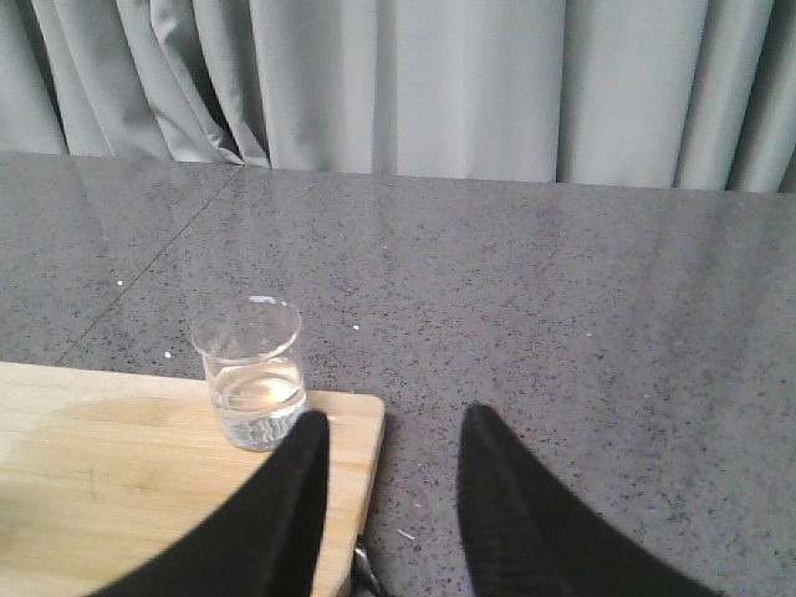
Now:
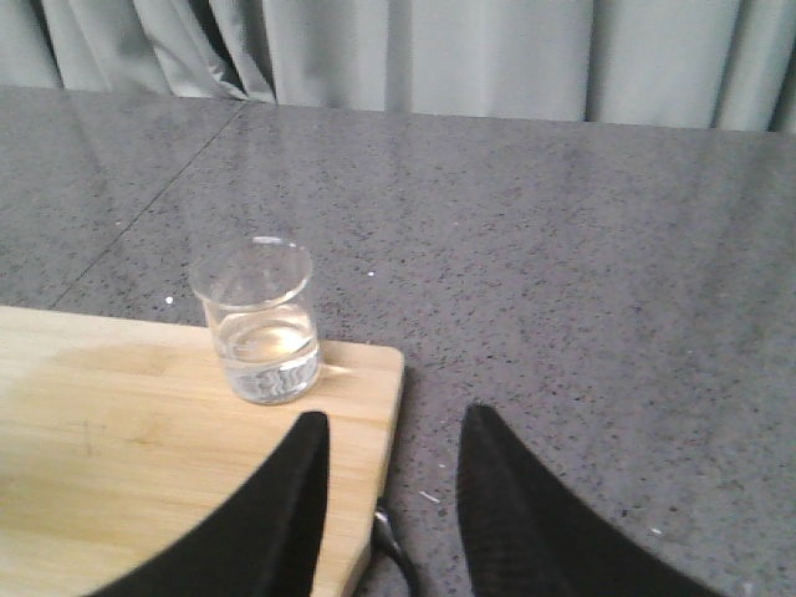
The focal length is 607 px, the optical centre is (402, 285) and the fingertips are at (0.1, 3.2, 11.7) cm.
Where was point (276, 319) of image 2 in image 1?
[268, 371]
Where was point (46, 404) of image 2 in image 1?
[53, 454]
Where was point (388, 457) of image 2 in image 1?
[368, 497]
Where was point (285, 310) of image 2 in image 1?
[276, 362]
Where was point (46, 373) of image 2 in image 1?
[53, 425]
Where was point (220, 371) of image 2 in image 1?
[216, 420]
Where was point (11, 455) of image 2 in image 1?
[21, 502]
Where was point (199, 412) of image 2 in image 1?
[196, 459]
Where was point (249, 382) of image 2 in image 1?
[242, 430]
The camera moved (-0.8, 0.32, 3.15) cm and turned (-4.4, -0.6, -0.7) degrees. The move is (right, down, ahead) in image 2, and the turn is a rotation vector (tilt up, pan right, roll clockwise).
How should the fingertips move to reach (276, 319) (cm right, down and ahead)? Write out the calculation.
Match in image 1: (268, 371)
Lens distortion: small
Without the rotation = (268, 371) rotated by (4.4, 0.6, 0.7) degrees = (275, 322)
Disparity in y = 322 − 319 = 3 px, too small to triangulate
Depth ≈ 24.2 cm
Right of the camera = (x − centre x) × depth ÷ focal length = (276 − 402) × 24.2 ÷ 607 = -5.0 cm
Down from the camera = (y − centre y) × depth ÷ focal length = (319 − 285) × 24.2 ÷ 607 = 1.4 cm
From the fingertips = (right, down, depth) − fingertips = (-5.0, 1.4, 24.2) − (0.1, 3.2, 11.7) = (-5.1, -1.8, 12.5) cm
Is that point where the fingertips would close? no
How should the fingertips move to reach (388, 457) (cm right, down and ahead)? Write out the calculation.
Match in image 1: (368, 497)
Lens distortion: small
Without the rotation = (368, 497) rotated by (4.4, 0.6, 0.7) degrees = (373, 445)
Disparity in x = 373 − 388 = -15 px
Pixels from centre = 373 − 402 = -29 px
Depth = (focal length × move right − pixels from centre × move ahead) ÷ disparity = (607 × (-0.8) − (-29) × 3.15) ÷ (-15) = (-485.6 − (-91.35)) ÷ (-15) = -394.25 ÷ (-15) = 26.3 cm
Right of the camera = (x − centre x) × depth ÷ focal length = (388 − 402) × 26.3 ÷ 607 = -0.6 cm
Down from the camera = (y − centre y) × depth ÷ focal length = (457 − 285) × 26.3 ÷ 607 = 7.5 cm
From the fingertips = (right, down, depth) − fingertips = (-0.6, 7.5, 26.3) − (0.1, 3.2, 11.7) = (-0.7, 4.3, 14.6) cm
Is that point where the fingertips would close? no
